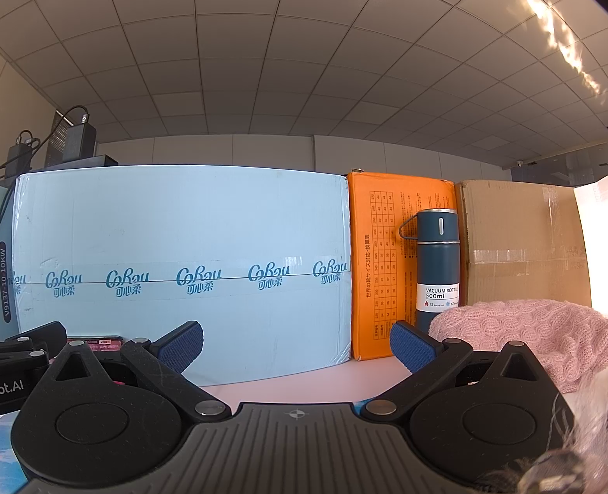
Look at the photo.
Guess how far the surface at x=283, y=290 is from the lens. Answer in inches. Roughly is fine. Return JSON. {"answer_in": 15}
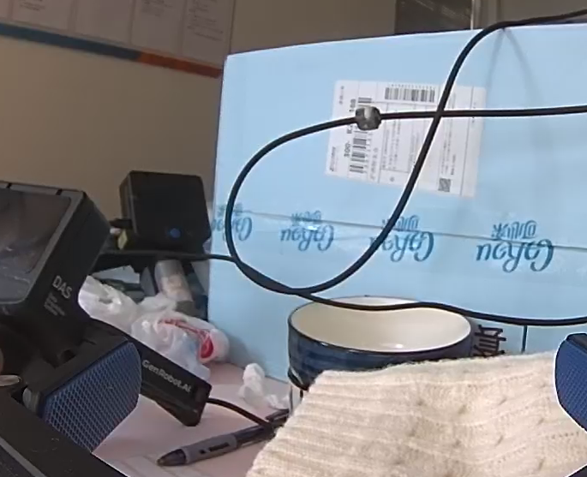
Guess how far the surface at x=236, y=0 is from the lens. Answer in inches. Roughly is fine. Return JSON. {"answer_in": 92}
